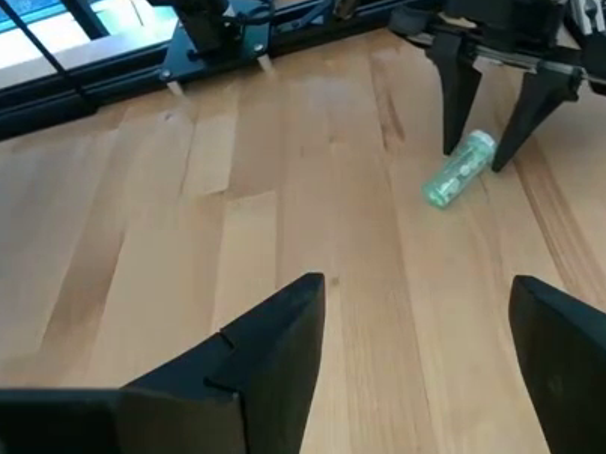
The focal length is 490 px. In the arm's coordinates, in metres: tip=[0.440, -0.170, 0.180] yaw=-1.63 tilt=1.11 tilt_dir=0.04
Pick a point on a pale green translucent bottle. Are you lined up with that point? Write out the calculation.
Pale green translucent bottle: at (472, 154)
Spot straight below the gripper: below the image
Gap right in the image ≈ 0.031 m
Gap up in the image ≈ 0.217 m
Image right, in the arm's axes = (cos(yaw), sin(yaw)) = (cos(-1.63), sin(-1.63)) = (-0.059, -0.998)
Image up, in the arm's axes = (-sin(yaw), cos(yaw)) = (0.998, -0.059)
Move = gap right * image right + gap up * image up = 0.031 * (-0.059, -0.998) + 0.217 * (0.998, -0.059) = (0.215, -0.044) m
Target = tip + move = (0.440, -0.170) + (0.215, -0.044) = (0.655, -0.214) m
Distance to move = sqrt(0.215^2 + (-0.044)^2) = 0.219 m
Lined up (within 0.02 m)? 0.219 >= 0.02, so no
